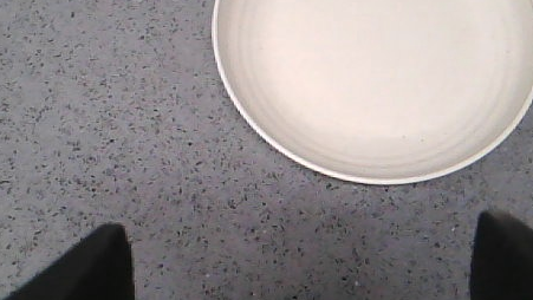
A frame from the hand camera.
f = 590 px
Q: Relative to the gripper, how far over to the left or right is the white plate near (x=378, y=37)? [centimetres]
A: I'd say 5.3 cm to the right.
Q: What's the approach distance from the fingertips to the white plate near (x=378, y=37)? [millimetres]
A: The white plate near (x=378, y=37): 256 mm.
